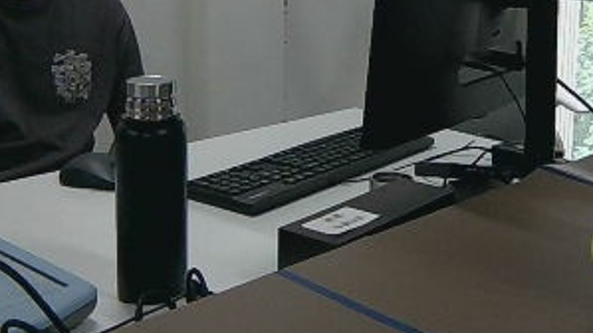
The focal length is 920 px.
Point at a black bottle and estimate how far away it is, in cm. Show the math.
Pixel: (149, 135)
Edges: (150, 76), (150, 302)
Size in the image = 302 − 76 = 226 px
Real size ≈ 22.8 cm
Depth = focal length × real size ÷ size in the image = 920 × 22.8 ÷ 226 = 92.8 cm
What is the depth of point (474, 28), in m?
1.181
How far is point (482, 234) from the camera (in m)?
0.868
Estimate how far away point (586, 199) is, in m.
0.981
